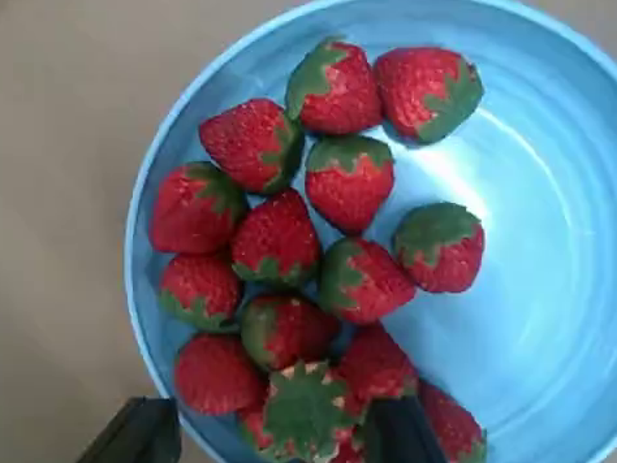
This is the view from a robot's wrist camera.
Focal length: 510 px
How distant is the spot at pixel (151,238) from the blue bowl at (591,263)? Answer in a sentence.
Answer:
I get 16.4 centimetres.
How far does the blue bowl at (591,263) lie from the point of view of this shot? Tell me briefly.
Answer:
18.7 centimetres, roughly.
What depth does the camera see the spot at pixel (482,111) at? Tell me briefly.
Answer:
Looks like 18.4 centimetres.
